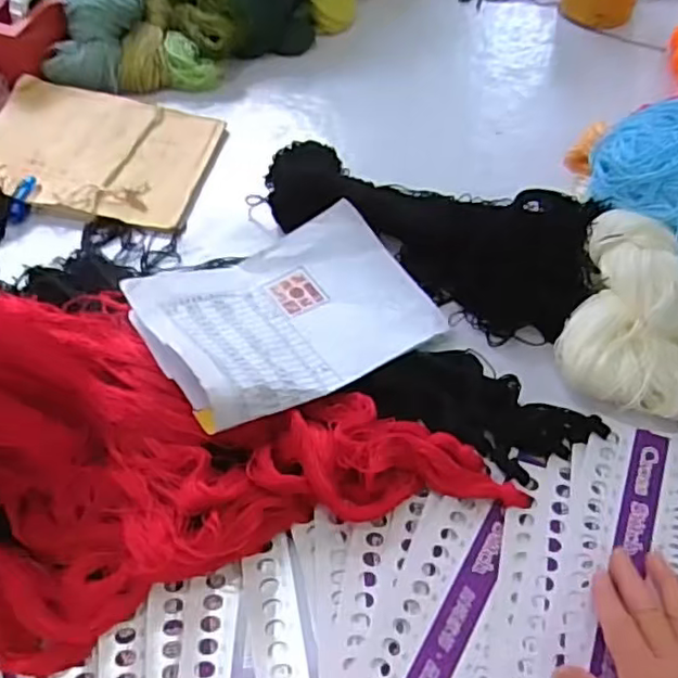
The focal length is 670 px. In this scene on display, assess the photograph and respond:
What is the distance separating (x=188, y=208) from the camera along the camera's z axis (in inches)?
24.92

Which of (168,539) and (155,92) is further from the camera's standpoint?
(155,92)

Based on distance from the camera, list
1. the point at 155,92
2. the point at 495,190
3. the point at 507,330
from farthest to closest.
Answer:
1. the point at 155,92
2. the point at 495,190
3. the point at 507,330

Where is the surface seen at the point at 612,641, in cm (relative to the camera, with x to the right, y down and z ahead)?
(15.9, 17.6, 36.4)

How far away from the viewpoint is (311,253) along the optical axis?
1.860 ft

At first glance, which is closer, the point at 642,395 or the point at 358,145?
the point at 642,395

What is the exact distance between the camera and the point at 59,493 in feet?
1.460

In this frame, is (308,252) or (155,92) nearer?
(308,252)

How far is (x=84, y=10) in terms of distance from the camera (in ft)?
2.321

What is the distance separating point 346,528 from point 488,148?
404 mm

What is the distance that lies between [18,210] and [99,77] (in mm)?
173

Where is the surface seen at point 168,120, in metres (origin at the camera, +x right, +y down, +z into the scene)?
(-0.164, -0.211, 0.689)

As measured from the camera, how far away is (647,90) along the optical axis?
68.3 cm

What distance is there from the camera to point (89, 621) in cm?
41.2

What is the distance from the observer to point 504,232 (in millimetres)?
544

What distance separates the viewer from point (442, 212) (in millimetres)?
562

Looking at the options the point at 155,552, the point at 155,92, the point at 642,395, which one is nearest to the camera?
the point at 155,552

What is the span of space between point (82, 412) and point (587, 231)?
391 mm

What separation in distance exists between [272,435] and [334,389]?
0.054 metres

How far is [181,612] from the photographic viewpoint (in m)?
0.421

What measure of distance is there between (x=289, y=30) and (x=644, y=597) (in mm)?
644

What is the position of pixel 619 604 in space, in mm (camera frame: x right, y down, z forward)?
(171, 162, 383)

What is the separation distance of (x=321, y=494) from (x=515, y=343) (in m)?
0.205
